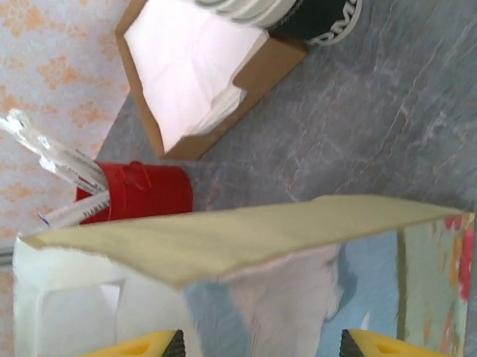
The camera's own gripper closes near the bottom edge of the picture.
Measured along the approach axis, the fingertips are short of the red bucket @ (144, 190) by 34.1 centimeters.
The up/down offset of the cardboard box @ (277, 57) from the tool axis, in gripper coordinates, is 4.1 centimeters up.
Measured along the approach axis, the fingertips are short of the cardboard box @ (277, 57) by 31.5 centimeters.
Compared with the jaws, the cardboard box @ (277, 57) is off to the right.
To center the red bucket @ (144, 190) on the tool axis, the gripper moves 13.9 centimeters to the left and 10.9 centimeters down.
